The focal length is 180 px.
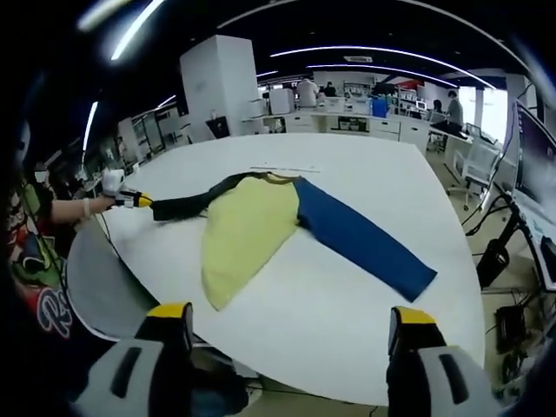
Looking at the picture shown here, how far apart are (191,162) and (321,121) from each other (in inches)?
88.34

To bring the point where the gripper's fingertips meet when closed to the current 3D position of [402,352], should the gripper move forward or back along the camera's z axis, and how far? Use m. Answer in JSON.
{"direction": "back", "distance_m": 0.075}

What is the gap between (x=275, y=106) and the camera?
229.2cm

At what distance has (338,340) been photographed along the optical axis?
0.20m

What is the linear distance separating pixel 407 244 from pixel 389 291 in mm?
122

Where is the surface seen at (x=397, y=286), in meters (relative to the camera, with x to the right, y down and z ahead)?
(0.178, 0.105, 0.246)

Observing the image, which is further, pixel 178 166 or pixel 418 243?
pixel 178 166

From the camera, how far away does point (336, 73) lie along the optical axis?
4563 mm

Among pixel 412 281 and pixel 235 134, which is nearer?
pixel 412 281

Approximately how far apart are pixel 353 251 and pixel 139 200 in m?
0.59

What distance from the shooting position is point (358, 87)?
460.9 cm

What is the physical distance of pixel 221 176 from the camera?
0.69 m

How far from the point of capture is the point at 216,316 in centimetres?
24.7

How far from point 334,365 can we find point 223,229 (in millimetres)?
338

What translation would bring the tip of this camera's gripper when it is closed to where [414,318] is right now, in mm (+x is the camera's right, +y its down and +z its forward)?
(60, -1, -53)

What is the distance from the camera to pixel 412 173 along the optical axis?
552 mm

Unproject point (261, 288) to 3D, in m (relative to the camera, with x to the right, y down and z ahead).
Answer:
(-0.044, 0.110, 0.284)

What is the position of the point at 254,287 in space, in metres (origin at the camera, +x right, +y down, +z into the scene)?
(-0.056, 0.109, 0.288)

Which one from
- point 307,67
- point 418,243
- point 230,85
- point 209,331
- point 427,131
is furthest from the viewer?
point 307,67

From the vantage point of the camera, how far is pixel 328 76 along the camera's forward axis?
15.470ft

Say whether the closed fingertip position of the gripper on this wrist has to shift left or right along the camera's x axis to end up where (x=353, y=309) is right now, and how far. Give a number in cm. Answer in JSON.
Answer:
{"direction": "right", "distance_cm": 8.4}

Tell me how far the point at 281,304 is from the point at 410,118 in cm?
325.9

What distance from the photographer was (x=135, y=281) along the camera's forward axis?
0.32 meters

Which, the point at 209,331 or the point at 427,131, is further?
the point at 427,131

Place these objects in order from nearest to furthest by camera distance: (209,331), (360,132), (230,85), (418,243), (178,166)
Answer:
(209,331)
(418,243)
(178,166)
(230,85)
(360,132)

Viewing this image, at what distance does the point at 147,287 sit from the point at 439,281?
57.8 cm

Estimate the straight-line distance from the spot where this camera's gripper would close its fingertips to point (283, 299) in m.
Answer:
0.15
